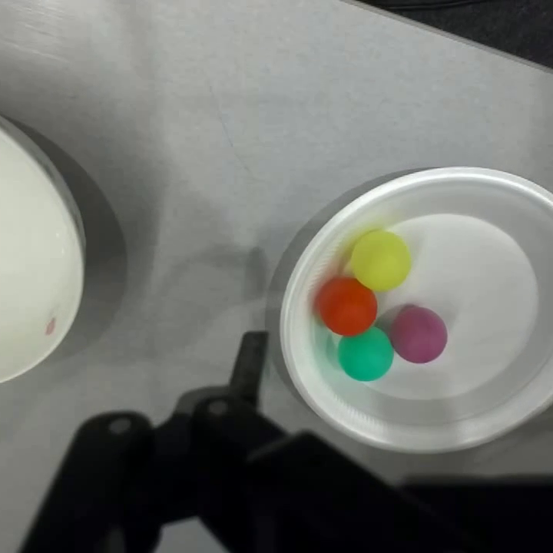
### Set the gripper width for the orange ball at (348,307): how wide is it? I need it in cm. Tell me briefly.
Close to 4.3 centimeters.

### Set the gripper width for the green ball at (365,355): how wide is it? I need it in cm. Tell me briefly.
Close to 3.8 centimeters.

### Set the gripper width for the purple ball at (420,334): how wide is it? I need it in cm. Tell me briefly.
Close to 3.9 centimeters.

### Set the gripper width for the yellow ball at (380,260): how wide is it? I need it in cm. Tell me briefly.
Close to 4.2 centimeters.

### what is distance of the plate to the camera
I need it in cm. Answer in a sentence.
The camera is 41.3 centimeters from the plate.

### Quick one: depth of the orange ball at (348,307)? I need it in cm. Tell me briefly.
Approximately 37.2 centimeters.

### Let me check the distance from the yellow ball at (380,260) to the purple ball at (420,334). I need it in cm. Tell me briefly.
About 5.9 centimeters apart.

